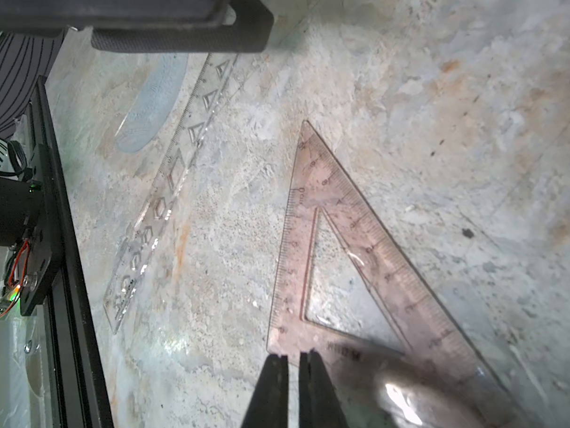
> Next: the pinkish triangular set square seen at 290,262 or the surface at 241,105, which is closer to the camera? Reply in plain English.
Going with the pinkish triangular set square seen at 290,262.
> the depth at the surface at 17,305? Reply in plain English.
The depth is 31.2cm.
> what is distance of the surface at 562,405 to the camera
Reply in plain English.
7.0cm from the camera.
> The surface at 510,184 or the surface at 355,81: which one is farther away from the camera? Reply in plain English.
Farther: the surface at 355,81
